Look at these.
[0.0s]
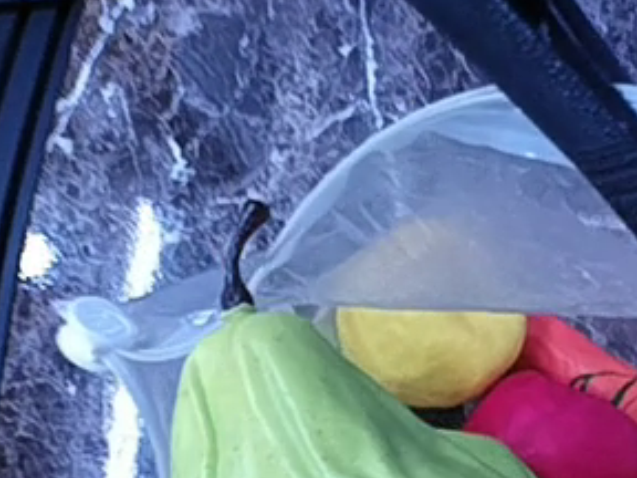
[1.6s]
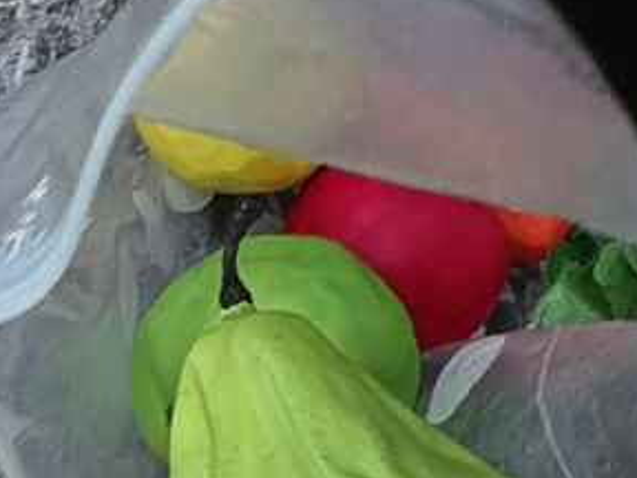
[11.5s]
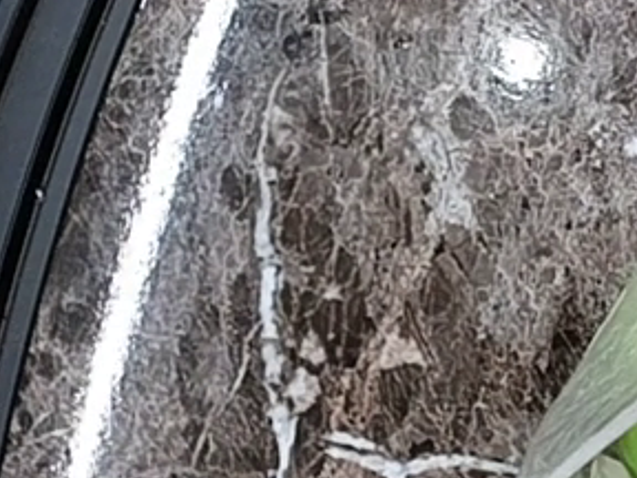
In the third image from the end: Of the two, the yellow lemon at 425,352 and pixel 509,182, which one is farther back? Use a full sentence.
Looking at the yellow lemon at 425,352 and pixel 509,182, the one further back is the yellow lemon at 425,352.
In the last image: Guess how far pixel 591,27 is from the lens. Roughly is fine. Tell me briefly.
The depth of pixel 591,27 is 265 mm.
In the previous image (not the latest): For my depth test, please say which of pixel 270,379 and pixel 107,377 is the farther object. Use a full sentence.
Of pixel 270,379 and pixel 107,377, the one farther from the camera is pixel 107,377.
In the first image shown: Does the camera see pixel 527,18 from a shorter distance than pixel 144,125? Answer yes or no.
Yes
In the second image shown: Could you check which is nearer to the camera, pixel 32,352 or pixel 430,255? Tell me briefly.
Depth-wise, of pixel 32,352 and pixel 430,255, the nearer is pixel 430,255.
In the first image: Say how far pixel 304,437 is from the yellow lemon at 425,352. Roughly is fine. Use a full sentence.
The yellow lemon at 425,352 lies at a distance from pixel 304,437 of about 198 mm.
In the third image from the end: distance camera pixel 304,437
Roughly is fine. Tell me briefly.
The range from the camera to pixel 304,437 is 96 mm.
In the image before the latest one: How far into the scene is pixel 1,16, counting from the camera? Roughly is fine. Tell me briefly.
Pixel 1,16 is at a depth of 291 mm.
